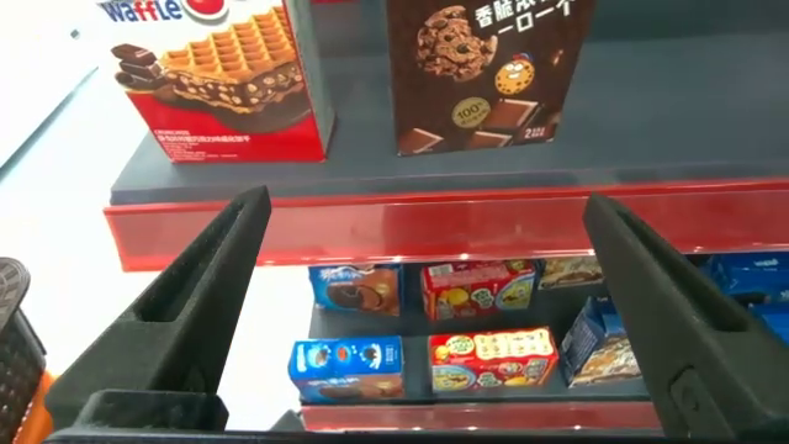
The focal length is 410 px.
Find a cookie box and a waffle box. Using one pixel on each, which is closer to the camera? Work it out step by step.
Cookie box: at (486, 359), depth ≈ 43.7 cm
Waffle box: at (212, 61), depth ≈ 18.0 cm
Depths: 18.0 < 43.7
Closer to the camera: waffle box
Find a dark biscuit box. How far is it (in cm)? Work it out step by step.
Location: (483, 53)
Edges: (392, 77), (571, 77)
Span in pixels = 571 - 392 = 179 px
True span ≈ 8.1 cm
Distance from the camera = focal length · true span / span in pixels = 410 · 8.1 / 179 = 18.6 cm
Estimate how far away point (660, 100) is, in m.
0.236
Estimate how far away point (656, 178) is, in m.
0.203
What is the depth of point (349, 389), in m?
0.461
